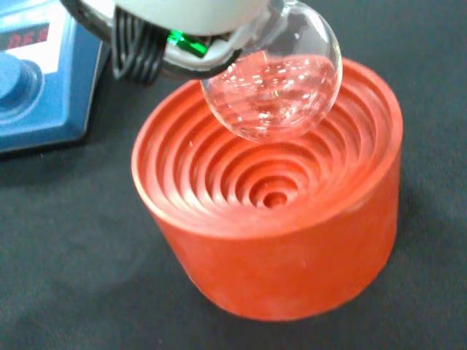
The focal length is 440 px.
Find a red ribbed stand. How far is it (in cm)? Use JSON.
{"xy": [279, 229], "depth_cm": 12.5}
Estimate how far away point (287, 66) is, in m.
0.142
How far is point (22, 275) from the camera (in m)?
0.201
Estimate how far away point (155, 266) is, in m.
0.188
